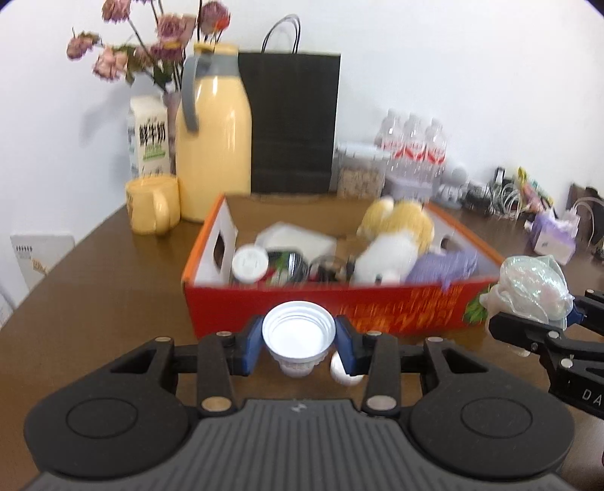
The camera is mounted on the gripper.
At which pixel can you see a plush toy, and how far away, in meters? 396,241, 0.275m
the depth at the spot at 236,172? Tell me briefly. 0.465m.
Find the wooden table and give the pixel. 105,287
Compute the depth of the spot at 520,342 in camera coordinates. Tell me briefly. Around 0.128m.
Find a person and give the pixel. I'd need a view that shows the person, and this one doesn't.
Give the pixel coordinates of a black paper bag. 295,121
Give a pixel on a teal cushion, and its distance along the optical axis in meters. I'd need a view that shows the teal cushion, and this one doesn't.
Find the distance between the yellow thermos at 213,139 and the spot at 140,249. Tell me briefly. Somewhere around 0.206m.
